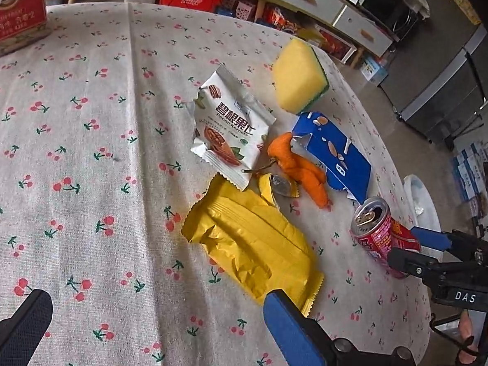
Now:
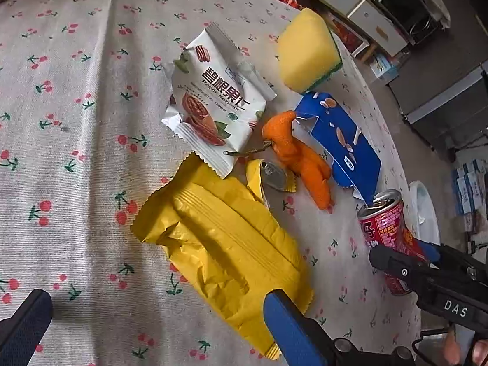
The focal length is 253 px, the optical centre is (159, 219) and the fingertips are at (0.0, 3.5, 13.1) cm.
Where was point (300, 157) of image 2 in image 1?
[299, 168]
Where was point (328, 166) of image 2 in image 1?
[322, 173]
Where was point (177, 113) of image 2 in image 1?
[202, 143]
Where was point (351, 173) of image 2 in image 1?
[343, 178]
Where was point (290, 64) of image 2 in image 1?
[285, 91]
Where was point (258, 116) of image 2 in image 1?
[263, 139]
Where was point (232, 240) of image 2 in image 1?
[255, 235]
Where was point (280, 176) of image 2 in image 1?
[285, 185]
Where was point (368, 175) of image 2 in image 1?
[359, 178]
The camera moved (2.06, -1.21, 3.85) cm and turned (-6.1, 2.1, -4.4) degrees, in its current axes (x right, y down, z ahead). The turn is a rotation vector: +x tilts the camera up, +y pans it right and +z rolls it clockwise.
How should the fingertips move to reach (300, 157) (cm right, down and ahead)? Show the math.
In image 1: (299, 168)
Lens distortion: too large to triangulate
Depth ≈ 14.6 cm
Right of the camera ≈ 9.4 cm
Down from the camera ≈ -4.1 cm
Offset = (right, down, depth) − fingertips = (9.4, -4.1, 14.6) − (0.0, 3.5, 13.1) = (9.4, -7.6, 1.5) cm
If I closed now, would that point be between the fingertips? no
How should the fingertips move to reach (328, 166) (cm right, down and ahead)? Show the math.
In image 1: (322, 173)
Lens distortion: too large to triangulate
Depth ≈ 15.1 cm
Right of the camera ≈ 12.2 cm
Down from the camera ≈ -3.8 cm
Offset = (right, down, depth) − fingertips = (12.2, -3.8, 15.1) − (0.0, 3.5, 13.1) = (12.2, -7.3, 2.0) cm
If I closed now, would that point be between the fingertips? no
